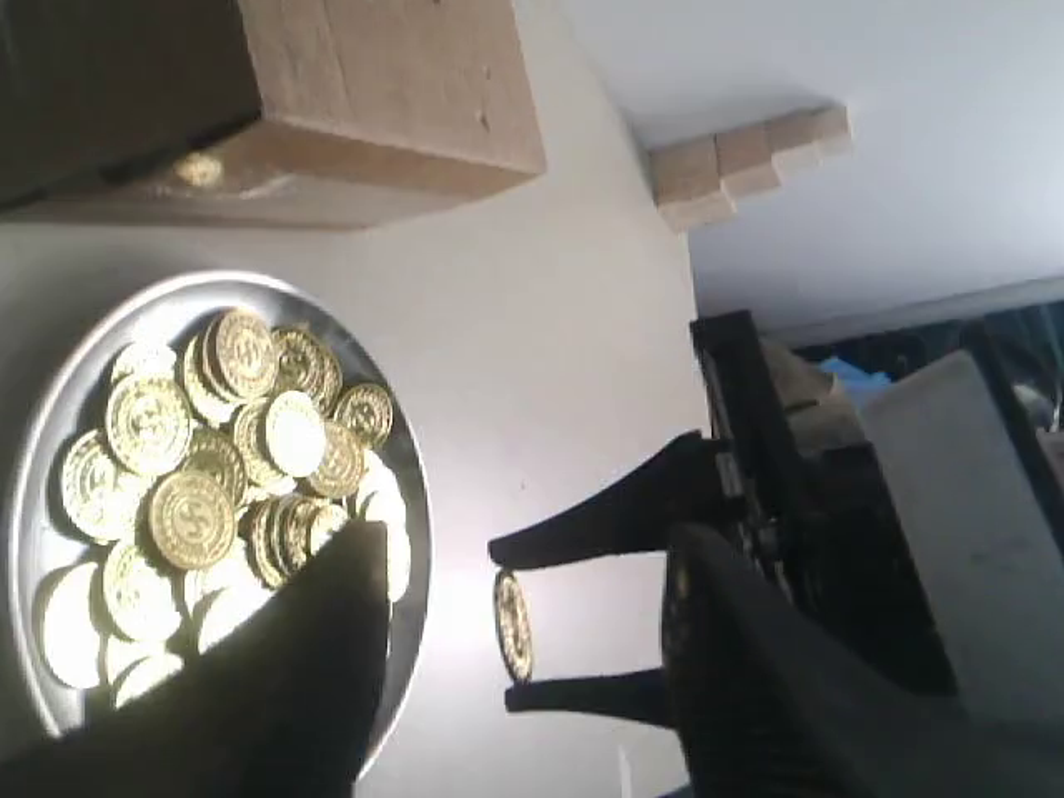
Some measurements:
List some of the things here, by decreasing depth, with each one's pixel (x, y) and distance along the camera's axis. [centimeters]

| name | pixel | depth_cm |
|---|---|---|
| wooden block | [745, 162] | 96.7 |
| wooden block | [690, 193] | 96.3 |
| wooden block | [792, 137] | 95.2 |
| wooden block | [833, 125] | 93.9 |
| round metal tray | [42, 541] | 23.3 |
| brown cardboard box | [318, 113] | 21.3 |

